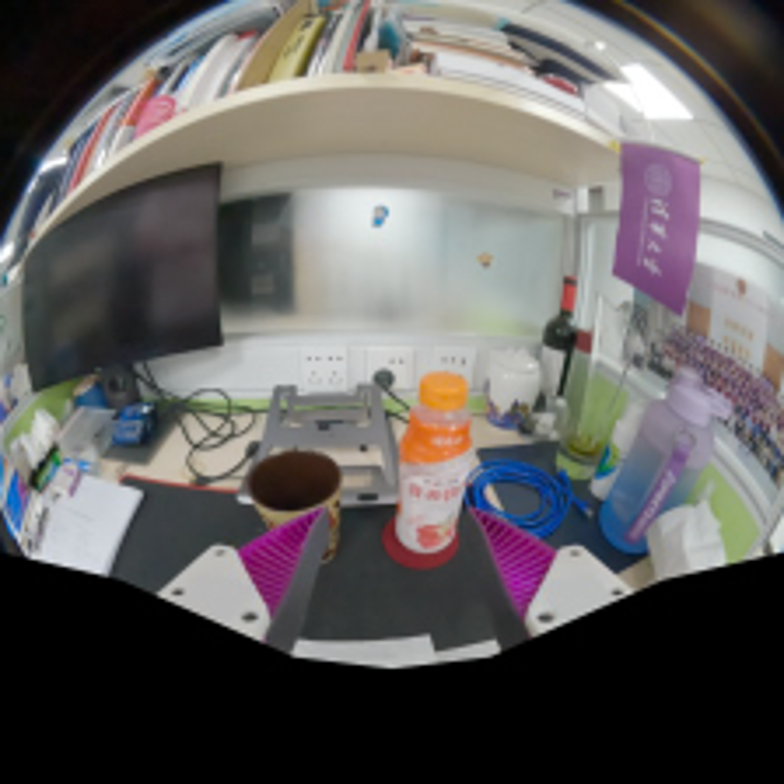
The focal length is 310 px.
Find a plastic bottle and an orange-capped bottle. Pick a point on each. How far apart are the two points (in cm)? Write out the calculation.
Plastic bottle: pixel (624, 432), depth ≈ 30.5 cm
Orange-capped bottle: pixel (435, 460), depth ≈ 23.8 cm
Offset across the image ≈ 26.2 cm
Depth offset = 30.5 - 23.8 = 6.7 cm
Distance = √(offset across the image² + depth offset²) = √(26.2² + 6.7²) = 27.0 cm
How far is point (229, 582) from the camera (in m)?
0.067
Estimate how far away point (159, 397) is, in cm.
51.3
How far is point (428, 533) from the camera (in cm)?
28.0
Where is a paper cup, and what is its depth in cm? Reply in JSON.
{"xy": [288, 484], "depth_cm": 30.5}
